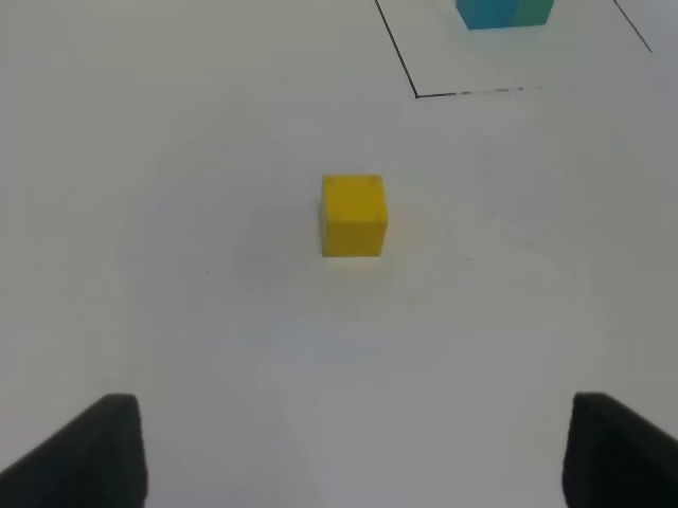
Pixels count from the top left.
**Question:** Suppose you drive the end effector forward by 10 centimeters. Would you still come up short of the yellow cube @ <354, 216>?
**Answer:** yes

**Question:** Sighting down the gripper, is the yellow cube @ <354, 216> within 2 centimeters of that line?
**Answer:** no

